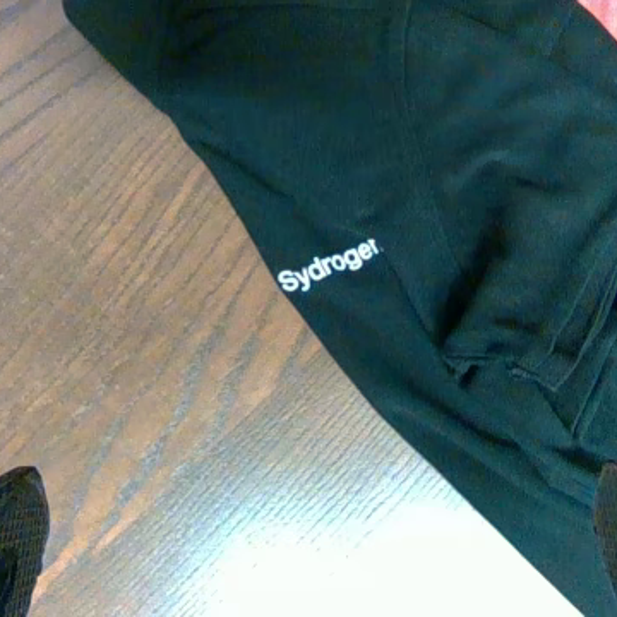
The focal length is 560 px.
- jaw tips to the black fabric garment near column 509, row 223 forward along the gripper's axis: 0.21 meters.
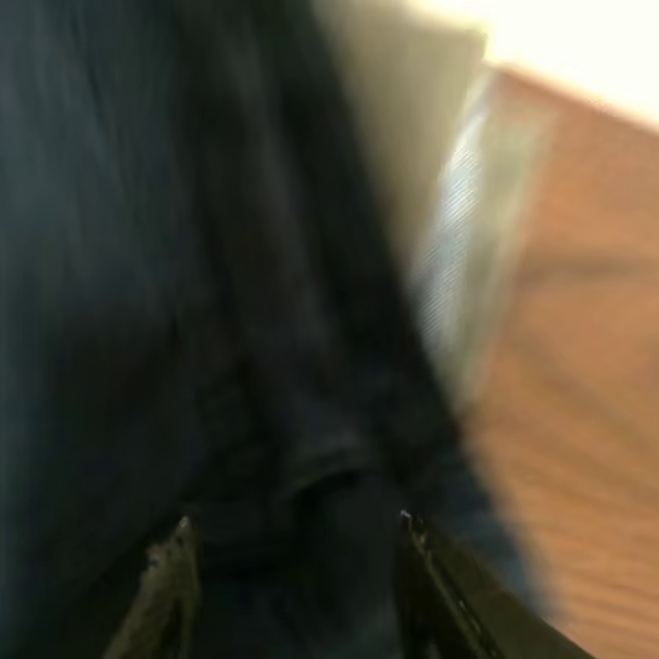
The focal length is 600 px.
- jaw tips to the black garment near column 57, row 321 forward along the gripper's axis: 0.09 meters.
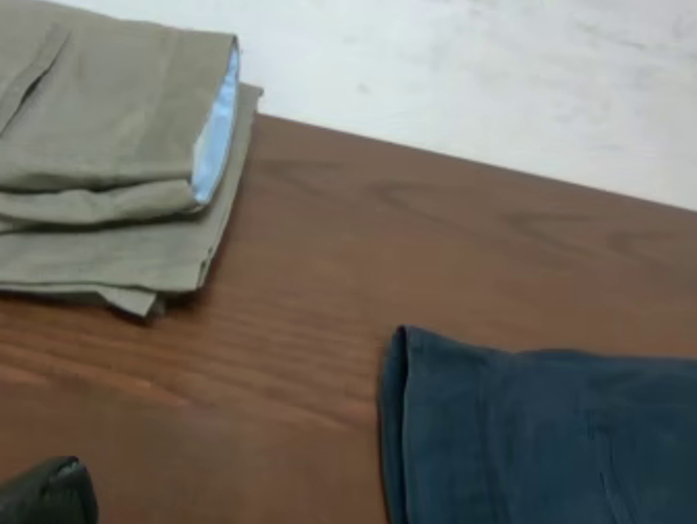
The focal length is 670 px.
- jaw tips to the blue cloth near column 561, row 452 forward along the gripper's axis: 0.19 meters.
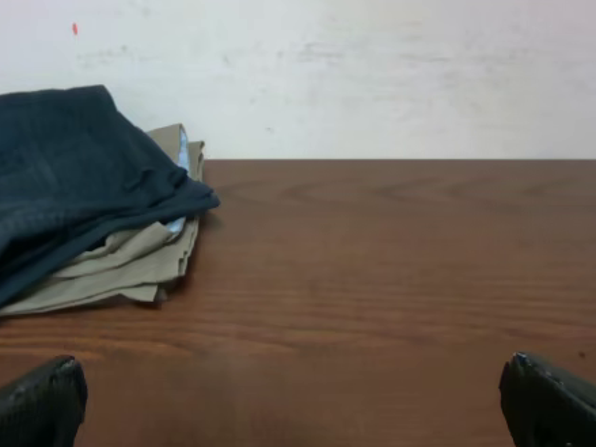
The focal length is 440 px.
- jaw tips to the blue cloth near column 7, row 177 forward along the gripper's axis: 0.31 meters.
